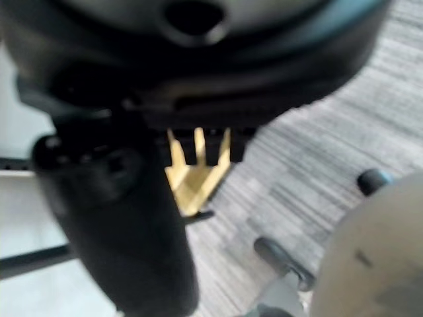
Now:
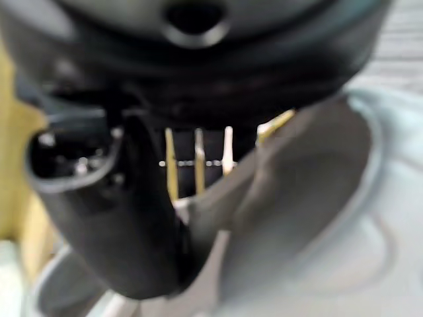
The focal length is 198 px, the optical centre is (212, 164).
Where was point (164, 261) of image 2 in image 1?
on the gripper
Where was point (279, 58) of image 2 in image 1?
on the gripper
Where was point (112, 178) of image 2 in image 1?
on the gripper
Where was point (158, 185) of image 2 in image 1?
on the gripper
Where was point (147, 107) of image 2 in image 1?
on the gripper
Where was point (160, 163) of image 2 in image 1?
moved
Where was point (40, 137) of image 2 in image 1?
on the gripper
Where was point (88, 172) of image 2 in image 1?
on the gripper
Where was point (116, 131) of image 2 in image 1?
moved
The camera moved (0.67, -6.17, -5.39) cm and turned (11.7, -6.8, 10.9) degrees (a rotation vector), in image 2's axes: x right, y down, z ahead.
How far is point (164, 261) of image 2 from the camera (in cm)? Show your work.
Same point in image 1: it moves with the camera, so can't triangulate
Estimated depth ≈ 7.2 cm
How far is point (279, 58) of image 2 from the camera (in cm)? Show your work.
Same point in image 1: it moves with the camera, so can't triangulate
Estimated depth ≈ 4.6 cm
